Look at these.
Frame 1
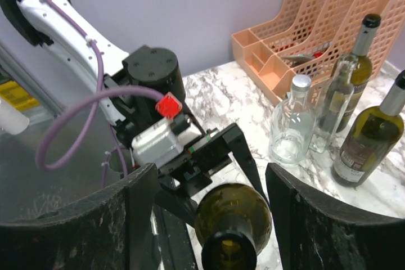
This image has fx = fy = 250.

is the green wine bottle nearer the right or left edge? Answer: right
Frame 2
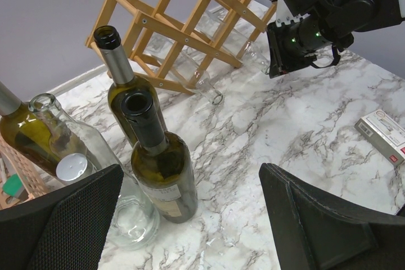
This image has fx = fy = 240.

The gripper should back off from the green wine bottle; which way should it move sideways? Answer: right
